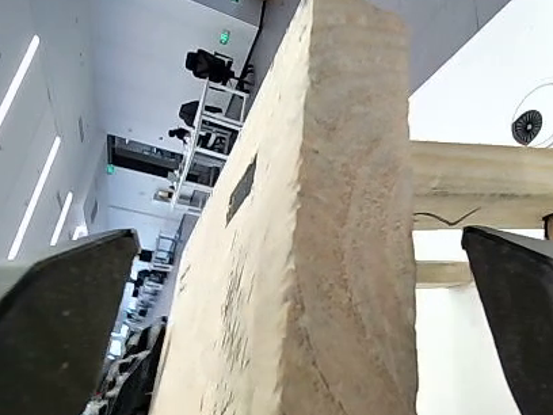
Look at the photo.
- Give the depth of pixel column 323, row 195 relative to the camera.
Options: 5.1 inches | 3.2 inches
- 3.2 inches
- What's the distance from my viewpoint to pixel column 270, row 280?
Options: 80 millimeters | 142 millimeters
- 80 millimeters
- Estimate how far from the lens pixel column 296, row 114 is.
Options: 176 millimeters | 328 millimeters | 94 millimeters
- 94 millimeters
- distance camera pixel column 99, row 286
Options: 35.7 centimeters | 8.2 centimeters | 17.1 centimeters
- 8.2 centimeters
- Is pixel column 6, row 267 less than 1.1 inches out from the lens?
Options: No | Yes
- No
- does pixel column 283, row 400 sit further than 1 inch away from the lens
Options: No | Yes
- Yes
